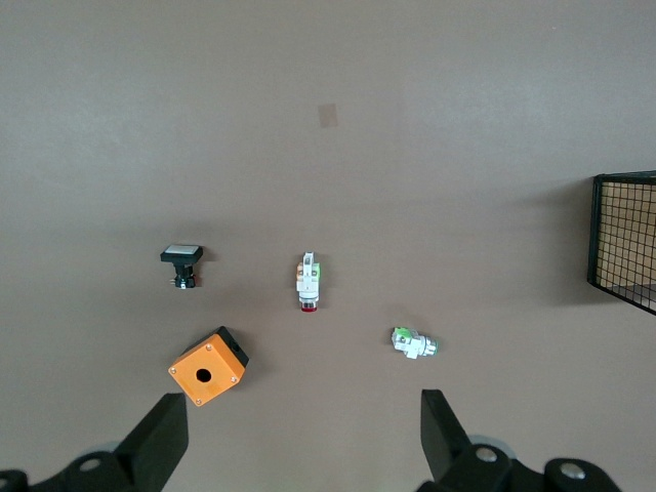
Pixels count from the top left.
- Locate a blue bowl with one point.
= not found
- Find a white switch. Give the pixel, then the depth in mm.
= x=413, y=343, 565 millimetres
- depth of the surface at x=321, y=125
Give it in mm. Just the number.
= 537
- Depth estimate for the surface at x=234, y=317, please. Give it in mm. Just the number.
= 601
